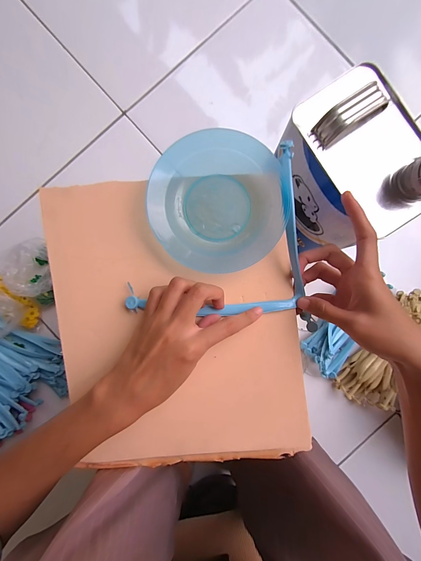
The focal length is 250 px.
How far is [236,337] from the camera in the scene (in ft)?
0.859

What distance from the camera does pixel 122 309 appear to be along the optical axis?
258 mm

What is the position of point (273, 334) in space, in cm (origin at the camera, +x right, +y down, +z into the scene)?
(6.5, 5.6, 26.3)

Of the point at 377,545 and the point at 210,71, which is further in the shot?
the point at 210,71

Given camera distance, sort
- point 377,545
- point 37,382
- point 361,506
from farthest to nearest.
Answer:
1. point 37,382
2. point 361,506
3. point 377,545

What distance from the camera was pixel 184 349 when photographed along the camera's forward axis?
210mm

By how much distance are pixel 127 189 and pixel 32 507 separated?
12.54 inches

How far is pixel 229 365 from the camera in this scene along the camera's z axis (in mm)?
261

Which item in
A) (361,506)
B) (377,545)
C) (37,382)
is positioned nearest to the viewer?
(377,545)

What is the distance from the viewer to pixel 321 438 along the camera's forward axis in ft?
1.612

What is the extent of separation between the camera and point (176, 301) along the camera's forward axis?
22.4 centimetres

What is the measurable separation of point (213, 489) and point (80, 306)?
0.447 metres

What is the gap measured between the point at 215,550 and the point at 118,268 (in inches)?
16.92

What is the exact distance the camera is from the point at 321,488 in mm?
241

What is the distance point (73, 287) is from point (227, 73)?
1.750 ft

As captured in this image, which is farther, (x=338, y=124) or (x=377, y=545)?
(x=338, y=124)

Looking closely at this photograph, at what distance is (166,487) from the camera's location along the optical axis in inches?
12.58

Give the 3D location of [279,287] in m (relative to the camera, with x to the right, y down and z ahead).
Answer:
(0.070, 0.007, 0.260)

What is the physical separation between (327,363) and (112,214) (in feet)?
1.436

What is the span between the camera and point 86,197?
0.833 ft

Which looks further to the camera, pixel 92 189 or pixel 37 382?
pixel 37 382

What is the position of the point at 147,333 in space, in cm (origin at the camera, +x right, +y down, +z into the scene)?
(-5.5, 4.7, 22.4)

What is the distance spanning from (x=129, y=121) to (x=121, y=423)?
0.531 meters
